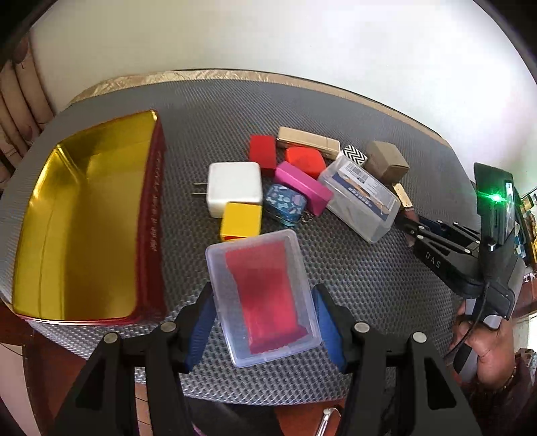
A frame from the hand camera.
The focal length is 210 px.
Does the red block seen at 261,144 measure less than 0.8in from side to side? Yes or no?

No

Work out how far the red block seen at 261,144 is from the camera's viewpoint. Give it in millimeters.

250

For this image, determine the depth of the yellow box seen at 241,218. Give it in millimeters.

185

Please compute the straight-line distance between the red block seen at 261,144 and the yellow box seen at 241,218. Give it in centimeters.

12.1

